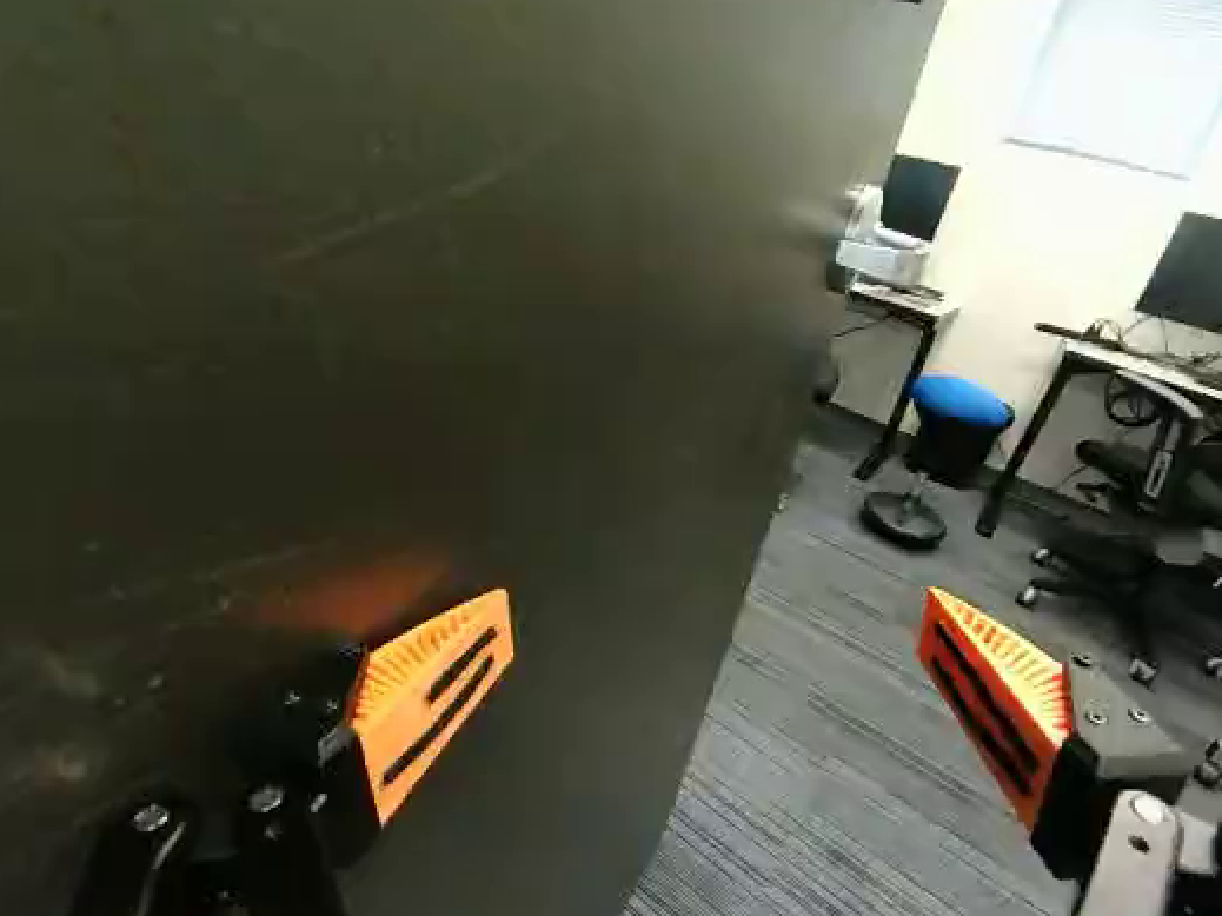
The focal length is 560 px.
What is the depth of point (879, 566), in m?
1.945
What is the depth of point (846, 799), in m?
1.139
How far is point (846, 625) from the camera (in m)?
1.624
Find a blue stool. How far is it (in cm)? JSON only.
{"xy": [966, 417], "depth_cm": 177.7}
